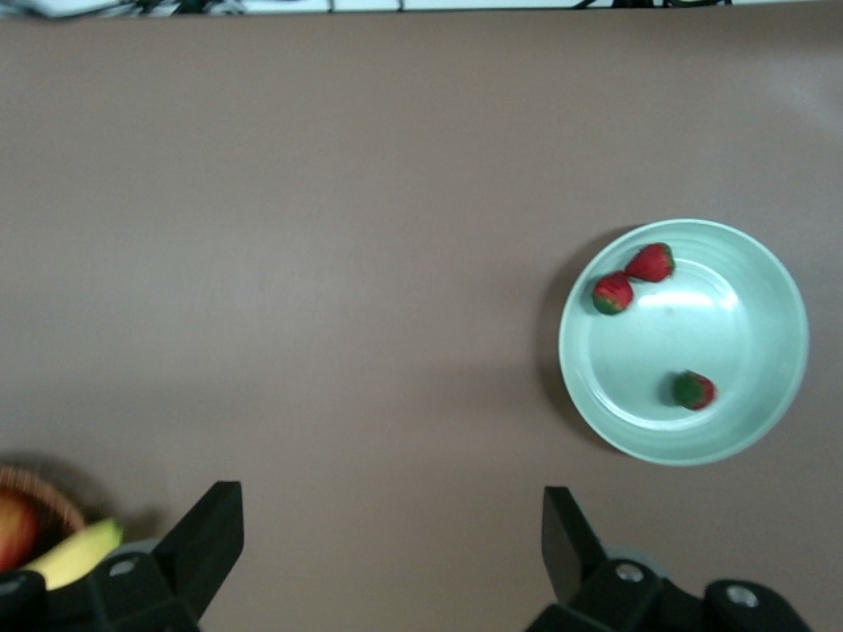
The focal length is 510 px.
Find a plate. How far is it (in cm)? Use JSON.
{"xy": [727, 319], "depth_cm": 42.7}
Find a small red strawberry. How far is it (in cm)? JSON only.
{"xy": [653, 263], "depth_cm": 40.1}
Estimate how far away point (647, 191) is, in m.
0.43
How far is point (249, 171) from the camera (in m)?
0.43
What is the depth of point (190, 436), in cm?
44.1
